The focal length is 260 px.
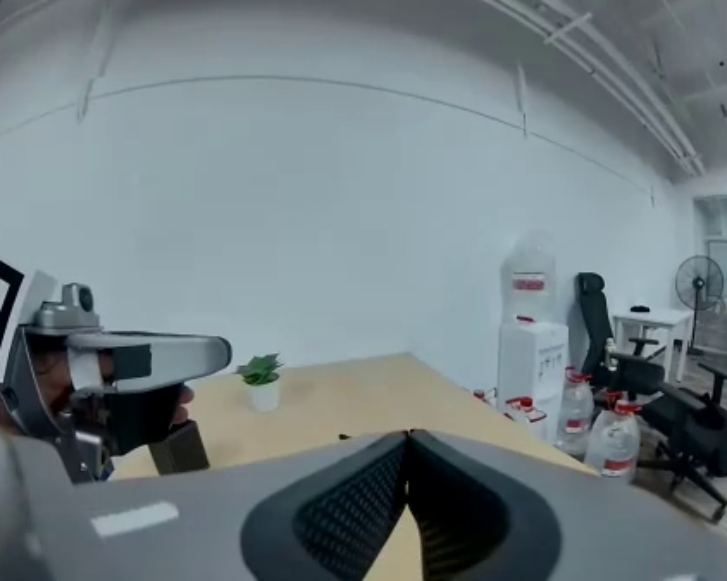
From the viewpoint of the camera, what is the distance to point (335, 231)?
1.203 m

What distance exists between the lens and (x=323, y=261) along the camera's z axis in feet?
3.920

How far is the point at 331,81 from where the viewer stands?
3.842 ft

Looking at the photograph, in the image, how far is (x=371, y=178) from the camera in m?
1.232

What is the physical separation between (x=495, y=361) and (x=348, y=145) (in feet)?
4.782

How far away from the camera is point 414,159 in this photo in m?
1.276

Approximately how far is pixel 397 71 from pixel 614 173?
7.442 ft

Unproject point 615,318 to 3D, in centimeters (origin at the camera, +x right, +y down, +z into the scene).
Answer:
(228.2, 22.9, 170.3)

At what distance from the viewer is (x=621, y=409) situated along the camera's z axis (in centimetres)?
81.0

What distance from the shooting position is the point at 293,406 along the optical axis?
80.0 centimetres

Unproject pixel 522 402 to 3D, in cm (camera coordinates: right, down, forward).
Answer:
(79.4, 57.1, 109.2)

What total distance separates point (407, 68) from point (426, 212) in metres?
0.902

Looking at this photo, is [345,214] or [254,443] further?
[345,214]

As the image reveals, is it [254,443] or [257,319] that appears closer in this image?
[254,443]

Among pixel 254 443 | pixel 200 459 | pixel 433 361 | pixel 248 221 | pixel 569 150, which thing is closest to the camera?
pixel 200 459

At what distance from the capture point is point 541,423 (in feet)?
3.301

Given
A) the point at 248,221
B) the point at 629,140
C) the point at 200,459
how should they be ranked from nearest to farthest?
the point at 200,459
the point at 248,221
the point at 629,140

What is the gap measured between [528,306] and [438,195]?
0.795 m

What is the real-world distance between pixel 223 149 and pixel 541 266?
1.688 m

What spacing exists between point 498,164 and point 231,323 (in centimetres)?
170.3

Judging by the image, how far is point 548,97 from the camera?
4.947 ft

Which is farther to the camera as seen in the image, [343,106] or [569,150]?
[569,150]

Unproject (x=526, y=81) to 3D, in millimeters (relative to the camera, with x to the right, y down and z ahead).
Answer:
(1162, -1634, 1453)
